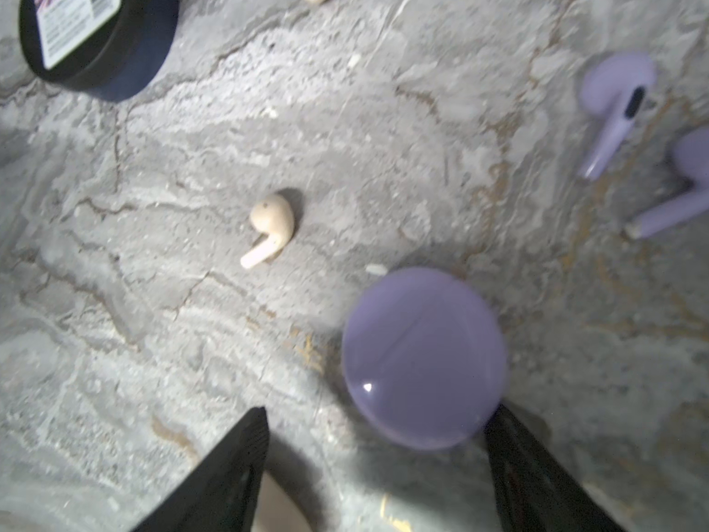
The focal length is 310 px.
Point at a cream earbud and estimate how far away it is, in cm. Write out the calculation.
Pixel: (269, 227)
Edge pixels: (264, 260), (278, 193)
Apparent size = sqrt((278 - 264)^2 + (260 - 193)^2) = 68 px
Physical size: about 2.6 cm
Depth = focal length * physical size / apparent size = 310 * 2.6 / 68 = 11.9 cm
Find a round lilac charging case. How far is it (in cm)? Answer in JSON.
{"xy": [425, 357], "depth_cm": 8.7}
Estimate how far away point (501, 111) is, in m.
0.104
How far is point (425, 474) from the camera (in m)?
0.104
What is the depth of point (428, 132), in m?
0.111
